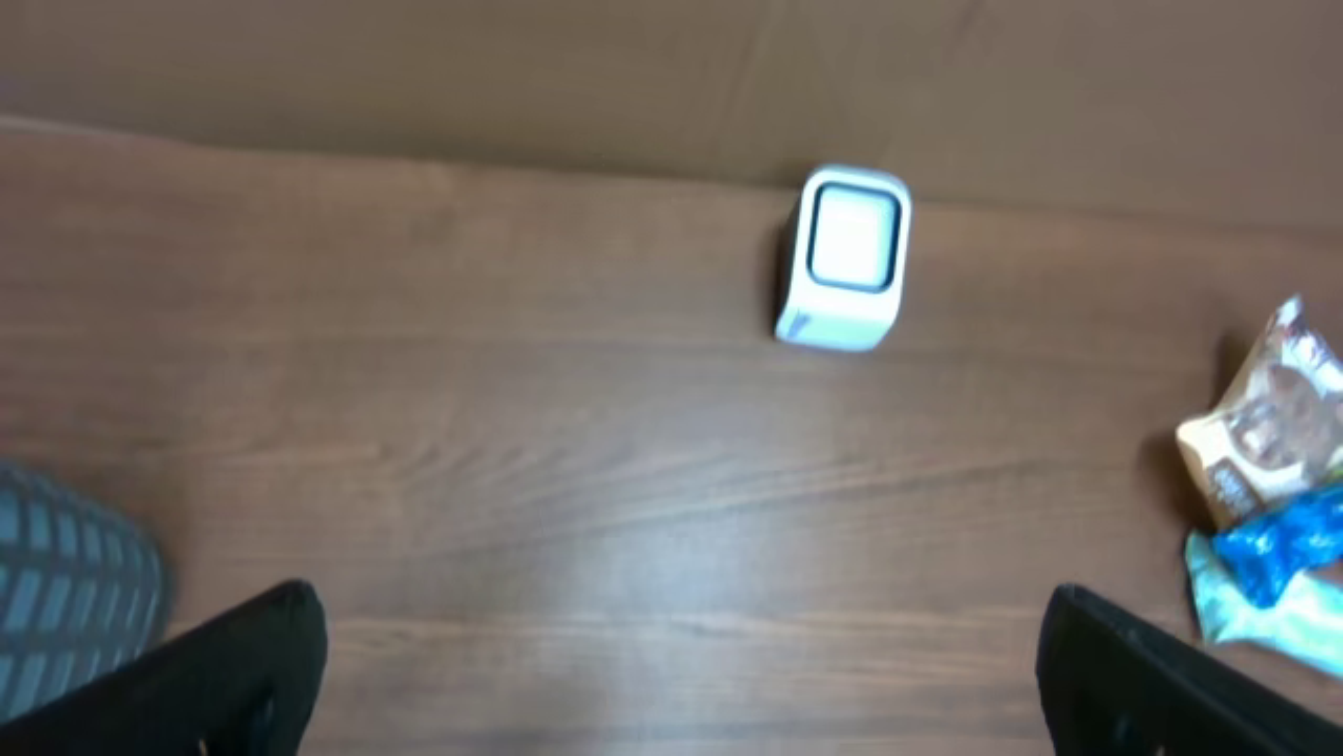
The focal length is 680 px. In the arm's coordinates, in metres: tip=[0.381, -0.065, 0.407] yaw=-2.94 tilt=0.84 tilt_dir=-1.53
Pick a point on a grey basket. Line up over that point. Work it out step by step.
Grey basket: pixel (80, 563)
Spot straight below the gripper: (571, 639)
Offset right in the picture: about -0.247 m
Offset up in the picture: about 0.031 m
Picture right, in the arm's axes = (cos(yaw), sin(yaw)) = (cos(-2.94), sin(-2.94)) = (-0.980, -0.200)
Picture up, in the arm's axes = (-sin(yaw), cos(yaw)) = (0.200, -0.980)
Move = offset right * picture right + offset up * picture up = -0.247 * (-0.980, -0.200) + 0.031 * (0.200, -0.980) = (0.248, 0.019) m
Goal = tip + move = (0.381, -0.065) + (0.248, 0.019) = (0.629, -0.046) m
Distance to move = sqrt(0.248^2 + 0.019^2) = 0.249 m
Lined up already (within 0.02 m)? 0.249 >= 0.02, so no
